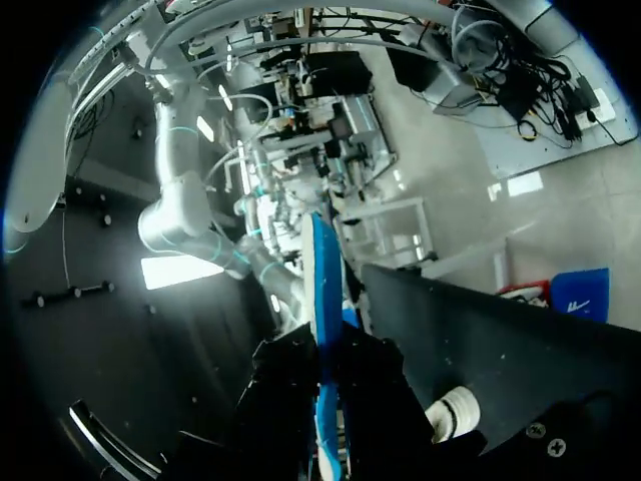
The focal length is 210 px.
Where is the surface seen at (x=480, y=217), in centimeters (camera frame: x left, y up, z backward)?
(-80.0, 14.4, -87.8)

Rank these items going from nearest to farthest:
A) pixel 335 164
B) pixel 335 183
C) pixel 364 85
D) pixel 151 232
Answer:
pixel 151 232
pixel 364 85
pixel 335 164
pixel 335 183

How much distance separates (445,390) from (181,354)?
3176 millimetres

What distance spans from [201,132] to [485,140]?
15.428 feet

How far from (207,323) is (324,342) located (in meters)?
3.720

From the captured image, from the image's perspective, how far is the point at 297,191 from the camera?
14.673 ft

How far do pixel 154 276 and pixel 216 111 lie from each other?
4422mm

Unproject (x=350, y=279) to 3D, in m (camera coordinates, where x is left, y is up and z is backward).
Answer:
(-0.167, -0.225, -1.422)

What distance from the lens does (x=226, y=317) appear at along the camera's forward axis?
3586 mm

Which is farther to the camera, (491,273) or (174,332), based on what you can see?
(174,332)

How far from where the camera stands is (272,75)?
341.5 centimetres

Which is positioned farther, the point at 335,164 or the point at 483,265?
the point at 335,164

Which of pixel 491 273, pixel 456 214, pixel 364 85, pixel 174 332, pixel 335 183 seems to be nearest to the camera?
pixel 491 273

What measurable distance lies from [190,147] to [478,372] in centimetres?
68.3

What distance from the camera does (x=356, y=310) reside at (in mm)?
1533

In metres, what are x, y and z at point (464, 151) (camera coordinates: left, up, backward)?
(-0.719, 0.488, -0.848)

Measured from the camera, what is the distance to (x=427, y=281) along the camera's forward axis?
35.3cm

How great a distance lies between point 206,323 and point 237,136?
4489 millimetres

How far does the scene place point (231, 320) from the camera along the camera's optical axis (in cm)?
372.7

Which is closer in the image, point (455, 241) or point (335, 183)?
point (455, 241)

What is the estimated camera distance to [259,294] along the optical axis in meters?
4.783

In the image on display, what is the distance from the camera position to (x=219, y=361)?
2959mm

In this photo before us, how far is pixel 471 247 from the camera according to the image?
1.001 metres
